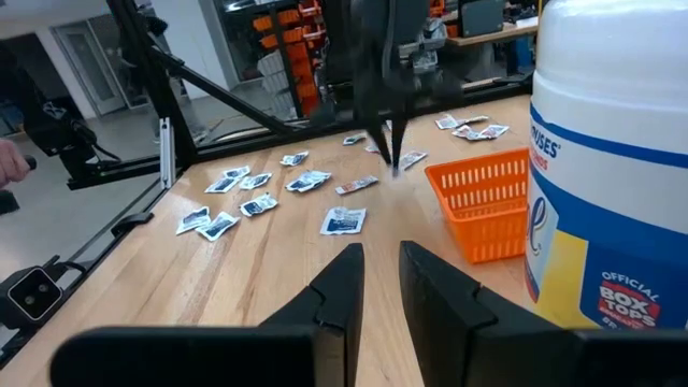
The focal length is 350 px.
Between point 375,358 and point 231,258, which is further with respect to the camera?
point 231,258

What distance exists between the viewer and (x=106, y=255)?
0.474 meters

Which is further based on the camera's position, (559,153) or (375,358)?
(375,358)

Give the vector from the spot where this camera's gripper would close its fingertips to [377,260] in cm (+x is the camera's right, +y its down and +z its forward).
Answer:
(2.4, 4.6, 23.5)

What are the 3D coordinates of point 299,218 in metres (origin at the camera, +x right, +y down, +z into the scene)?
(-0.056, 0.030, 0.450)

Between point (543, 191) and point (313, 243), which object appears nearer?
point (543, 191)

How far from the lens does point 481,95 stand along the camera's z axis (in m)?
0.708

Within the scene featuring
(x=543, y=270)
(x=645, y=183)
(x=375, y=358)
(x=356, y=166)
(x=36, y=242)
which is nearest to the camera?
(x=645, y=183)

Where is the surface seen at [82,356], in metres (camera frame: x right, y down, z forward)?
(-0.027, 0.017, 0.036)

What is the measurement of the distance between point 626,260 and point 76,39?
5921mm

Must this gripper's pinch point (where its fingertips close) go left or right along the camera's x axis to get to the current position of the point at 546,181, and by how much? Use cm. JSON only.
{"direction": "right", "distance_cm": 5.8}

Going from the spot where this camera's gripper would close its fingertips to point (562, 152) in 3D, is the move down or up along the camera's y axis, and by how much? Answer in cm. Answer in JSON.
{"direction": "up", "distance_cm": 3.2}

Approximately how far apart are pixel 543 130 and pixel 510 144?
44.1 cm

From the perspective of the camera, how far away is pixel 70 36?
14.441 feet

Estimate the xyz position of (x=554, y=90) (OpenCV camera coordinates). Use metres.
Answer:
(0.064, -0.032, 0.104)

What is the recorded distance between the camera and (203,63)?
4725 mm

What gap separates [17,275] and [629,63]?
1.653 feet

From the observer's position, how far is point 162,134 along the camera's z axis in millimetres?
694

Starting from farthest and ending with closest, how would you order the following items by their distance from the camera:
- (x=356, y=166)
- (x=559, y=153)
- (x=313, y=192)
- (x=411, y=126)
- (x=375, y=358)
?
(x=411, y=126) → (x=356, y=166) → (x=313, y=192) → (x=375, y=358) → (x=559, y=153)

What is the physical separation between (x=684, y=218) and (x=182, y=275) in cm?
41.5

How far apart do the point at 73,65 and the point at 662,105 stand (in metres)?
5.941

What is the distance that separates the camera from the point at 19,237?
2.756 meters

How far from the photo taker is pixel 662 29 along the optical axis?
0.245ft

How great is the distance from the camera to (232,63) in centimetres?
482.1

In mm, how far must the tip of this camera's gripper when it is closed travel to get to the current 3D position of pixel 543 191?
63

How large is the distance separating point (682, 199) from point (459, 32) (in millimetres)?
2494

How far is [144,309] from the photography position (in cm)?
35.2
